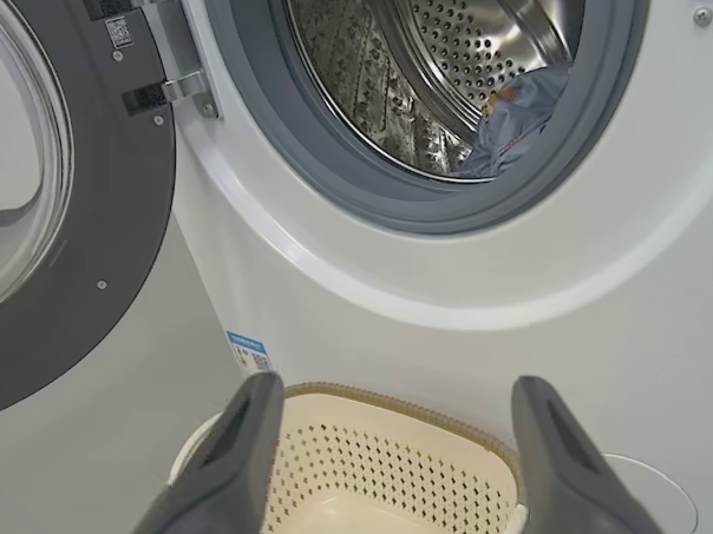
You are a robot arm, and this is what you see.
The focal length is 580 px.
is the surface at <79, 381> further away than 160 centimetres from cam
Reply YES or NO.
NO
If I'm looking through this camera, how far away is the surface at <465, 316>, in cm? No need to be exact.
Looks like 45 centimetres.
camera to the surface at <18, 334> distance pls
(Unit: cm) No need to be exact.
The depth is 46 centimetres.
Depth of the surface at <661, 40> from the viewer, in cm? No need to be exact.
It's about 29 centimetres away.
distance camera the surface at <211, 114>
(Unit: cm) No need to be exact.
It's roughly 52 centimetres from the lens.
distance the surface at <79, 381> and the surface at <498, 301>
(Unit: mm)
My estimate is 706 millimetres.
